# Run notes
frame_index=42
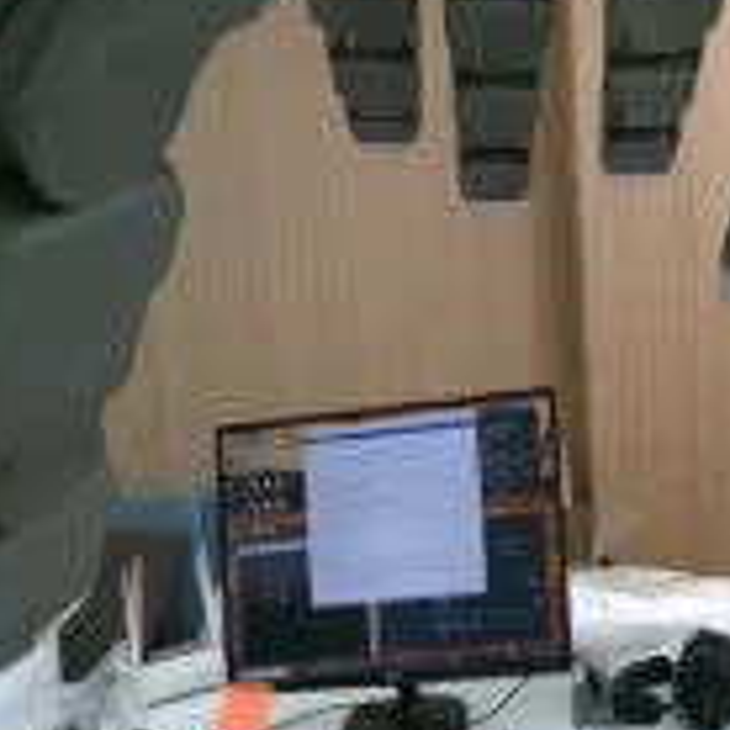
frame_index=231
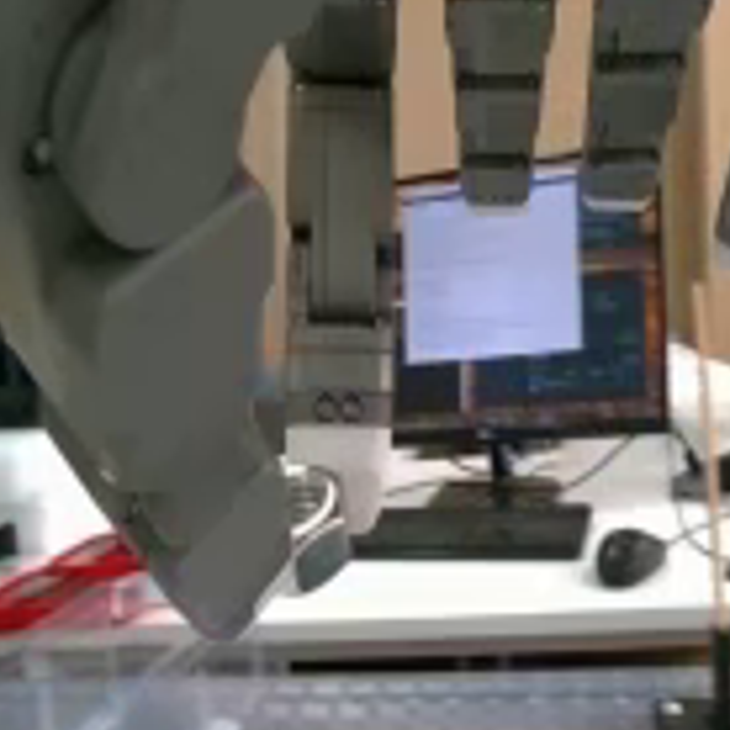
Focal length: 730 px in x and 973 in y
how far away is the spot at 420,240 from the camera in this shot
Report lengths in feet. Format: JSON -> {"result_ft": 3.8}
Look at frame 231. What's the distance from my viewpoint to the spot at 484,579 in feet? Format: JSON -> {"result_ft": 2.7}
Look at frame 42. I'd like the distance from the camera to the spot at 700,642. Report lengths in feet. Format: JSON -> {"result_ft": 3.3}
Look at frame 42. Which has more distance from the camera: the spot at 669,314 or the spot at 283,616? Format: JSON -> {"result": "spot at 669,314"}
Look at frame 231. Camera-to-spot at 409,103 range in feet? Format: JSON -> {"result_ft": 9.2}
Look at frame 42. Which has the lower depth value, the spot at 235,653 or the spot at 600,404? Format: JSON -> {"result": "spot at 235,653"}
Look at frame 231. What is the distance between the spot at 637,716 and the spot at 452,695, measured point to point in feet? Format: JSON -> {"result_ft": 0.4}
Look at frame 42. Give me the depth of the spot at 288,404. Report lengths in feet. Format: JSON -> {"result_ft": 9.2}
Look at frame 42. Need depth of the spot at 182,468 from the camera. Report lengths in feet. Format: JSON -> {"result_ft": 9.3}
